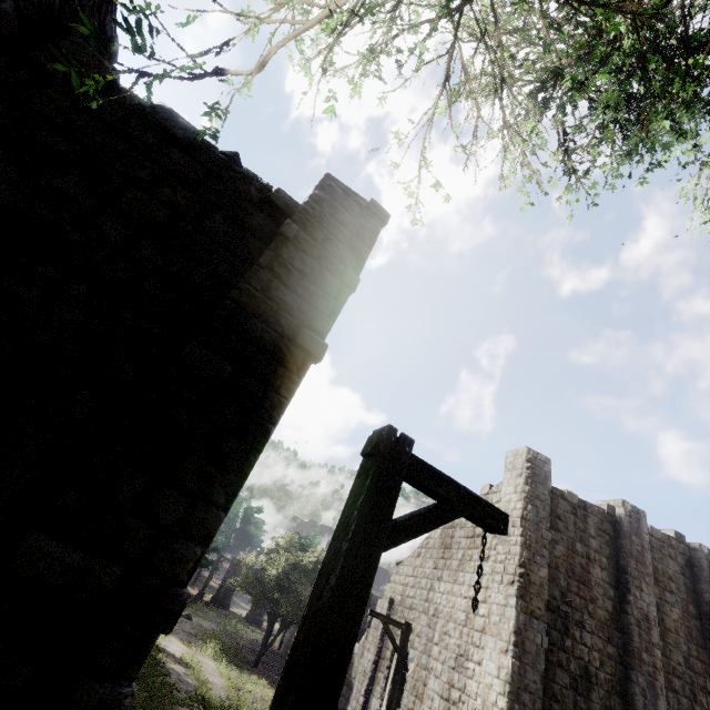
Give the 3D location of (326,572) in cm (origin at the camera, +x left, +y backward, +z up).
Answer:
(20, -249, -153)

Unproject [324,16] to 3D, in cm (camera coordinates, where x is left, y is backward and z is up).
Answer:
(18, -213, 203)

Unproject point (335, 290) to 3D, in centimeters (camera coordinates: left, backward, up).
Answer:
(28, -514, 94)

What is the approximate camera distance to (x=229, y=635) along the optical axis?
1140 inches

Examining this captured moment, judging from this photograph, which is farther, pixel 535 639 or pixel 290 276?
pixel 535 639

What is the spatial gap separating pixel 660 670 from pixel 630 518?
5.03m

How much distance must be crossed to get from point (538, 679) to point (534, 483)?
6165 mm

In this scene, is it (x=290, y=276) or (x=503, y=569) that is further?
(x=503, y=569)

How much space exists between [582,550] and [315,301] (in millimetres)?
15946

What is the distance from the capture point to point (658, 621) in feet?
45.6

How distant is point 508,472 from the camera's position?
15445 millimetres

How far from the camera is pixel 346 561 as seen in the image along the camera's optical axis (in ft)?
7.97

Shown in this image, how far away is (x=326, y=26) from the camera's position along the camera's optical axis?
209cm

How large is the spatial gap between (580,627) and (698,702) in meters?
5.30

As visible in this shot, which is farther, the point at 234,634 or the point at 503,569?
the point at 234,634

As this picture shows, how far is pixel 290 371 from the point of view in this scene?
435cm

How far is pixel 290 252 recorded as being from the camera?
4918 millimetres

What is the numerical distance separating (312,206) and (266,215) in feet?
2.32

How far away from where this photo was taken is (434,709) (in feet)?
43.7

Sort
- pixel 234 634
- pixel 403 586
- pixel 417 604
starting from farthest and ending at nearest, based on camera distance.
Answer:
pixel 234 634 > pixel 403 586 > pixel 417 604

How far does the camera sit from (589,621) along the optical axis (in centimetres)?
1291

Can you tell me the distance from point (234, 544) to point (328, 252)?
69.9 metres

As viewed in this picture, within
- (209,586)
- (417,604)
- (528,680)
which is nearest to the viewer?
(528,680)
